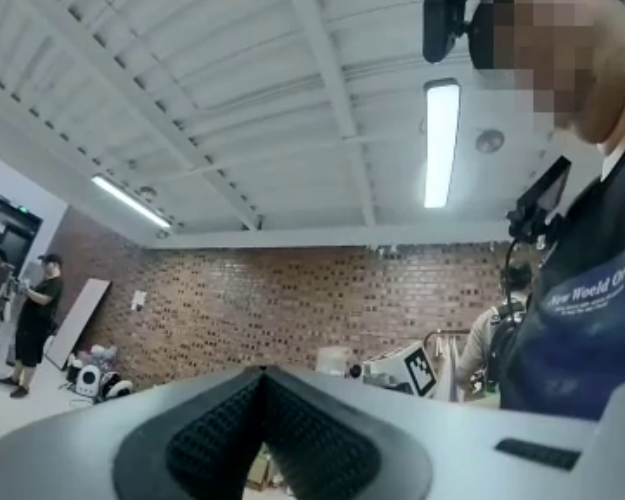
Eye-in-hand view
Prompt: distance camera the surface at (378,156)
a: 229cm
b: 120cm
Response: a

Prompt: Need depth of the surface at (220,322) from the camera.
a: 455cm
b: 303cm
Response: b

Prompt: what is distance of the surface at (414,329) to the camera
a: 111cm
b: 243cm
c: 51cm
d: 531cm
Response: b

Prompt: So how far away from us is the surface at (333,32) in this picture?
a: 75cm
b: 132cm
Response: b

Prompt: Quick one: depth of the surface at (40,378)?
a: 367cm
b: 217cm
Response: b

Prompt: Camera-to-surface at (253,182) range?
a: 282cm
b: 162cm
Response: a

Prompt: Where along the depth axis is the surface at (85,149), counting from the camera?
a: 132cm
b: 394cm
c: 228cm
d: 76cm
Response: c

